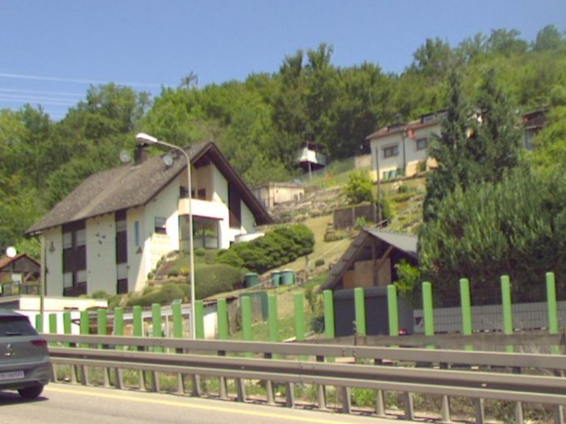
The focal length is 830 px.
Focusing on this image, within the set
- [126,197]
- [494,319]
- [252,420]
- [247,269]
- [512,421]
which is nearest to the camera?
[512,421]

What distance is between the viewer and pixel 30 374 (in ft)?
36.2

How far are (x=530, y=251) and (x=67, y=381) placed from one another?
38.8ft

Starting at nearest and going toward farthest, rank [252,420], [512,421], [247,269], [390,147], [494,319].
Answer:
[512,421] < [252,420] < [494,319] < [247,269] < [390,147]

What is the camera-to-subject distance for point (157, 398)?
1326 cm

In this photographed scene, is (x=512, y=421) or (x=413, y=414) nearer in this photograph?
(x=512, y=421)

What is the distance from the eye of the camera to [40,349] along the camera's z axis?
36.7 feet

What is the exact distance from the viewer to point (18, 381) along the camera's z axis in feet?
35.4

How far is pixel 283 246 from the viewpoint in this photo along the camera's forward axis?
5435 centimetres

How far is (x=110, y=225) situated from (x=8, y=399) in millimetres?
45751

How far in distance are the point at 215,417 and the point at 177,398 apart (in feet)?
7.71

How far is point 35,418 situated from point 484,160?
18567 mm

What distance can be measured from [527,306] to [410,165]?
5517 centimetres

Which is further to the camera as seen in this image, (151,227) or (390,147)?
(390,147)

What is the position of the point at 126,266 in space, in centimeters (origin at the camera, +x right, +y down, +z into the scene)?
(-1030, 353, 5437)

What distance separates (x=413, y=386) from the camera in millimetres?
10391

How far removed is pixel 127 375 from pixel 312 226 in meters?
53.7

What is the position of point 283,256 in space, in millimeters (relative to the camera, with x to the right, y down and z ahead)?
(11, 2863, 54201)

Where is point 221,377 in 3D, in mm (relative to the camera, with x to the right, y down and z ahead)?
(-948, 2467, 12573)

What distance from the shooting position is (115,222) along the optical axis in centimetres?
5561

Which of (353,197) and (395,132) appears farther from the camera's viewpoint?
(395,132)

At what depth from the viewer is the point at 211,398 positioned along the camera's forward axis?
13277mm

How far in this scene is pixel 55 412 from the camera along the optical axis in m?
11.8
